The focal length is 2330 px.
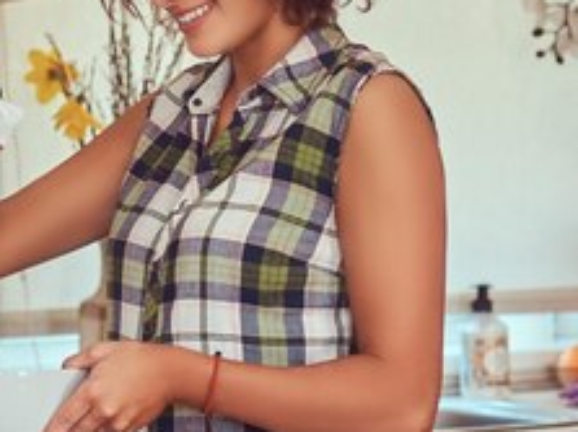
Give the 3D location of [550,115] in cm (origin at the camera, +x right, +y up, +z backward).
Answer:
(49, 19, -436)

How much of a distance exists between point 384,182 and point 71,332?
1704mm

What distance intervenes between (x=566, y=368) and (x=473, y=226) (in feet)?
1.01

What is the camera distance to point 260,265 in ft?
7.62

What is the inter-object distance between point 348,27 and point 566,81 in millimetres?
467

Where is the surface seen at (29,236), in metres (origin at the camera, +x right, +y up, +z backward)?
(-0.30, -0.02, -2.65)

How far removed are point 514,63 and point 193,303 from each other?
2.08 metres

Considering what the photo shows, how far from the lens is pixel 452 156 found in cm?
427

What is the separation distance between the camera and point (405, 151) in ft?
7.52

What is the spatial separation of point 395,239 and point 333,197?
0.34ft

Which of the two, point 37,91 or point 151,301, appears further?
point 37,91

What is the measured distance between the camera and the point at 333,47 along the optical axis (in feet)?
7.90

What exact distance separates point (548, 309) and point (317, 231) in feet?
6.77

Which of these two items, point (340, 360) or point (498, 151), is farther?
point (498, 151)

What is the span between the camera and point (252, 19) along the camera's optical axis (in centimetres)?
239

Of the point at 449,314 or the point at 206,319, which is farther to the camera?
the point at 449,314

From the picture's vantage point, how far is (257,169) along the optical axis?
2.36m

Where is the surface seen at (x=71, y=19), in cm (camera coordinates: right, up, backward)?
(-36, 33, -389)

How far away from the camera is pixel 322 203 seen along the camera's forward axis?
2326 mm

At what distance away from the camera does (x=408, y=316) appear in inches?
88.5

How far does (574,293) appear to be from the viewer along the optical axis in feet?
14.3
